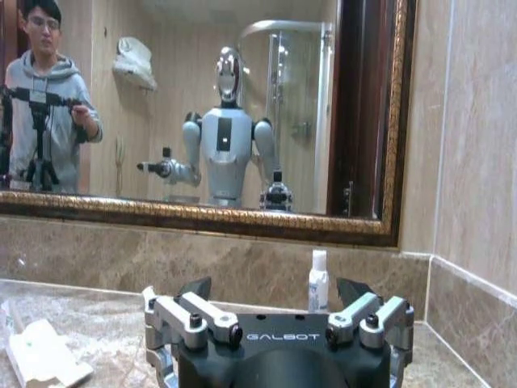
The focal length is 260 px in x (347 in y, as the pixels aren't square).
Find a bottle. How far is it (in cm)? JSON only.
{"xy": [318, 279], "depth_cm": 50.5}
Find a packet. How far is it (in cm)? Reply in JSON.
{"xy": [45, 356], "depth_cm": 41.1}
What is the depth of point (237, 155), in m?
1.192
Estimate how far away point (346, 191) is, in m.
1.288
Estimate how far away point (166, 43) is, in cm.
202.8
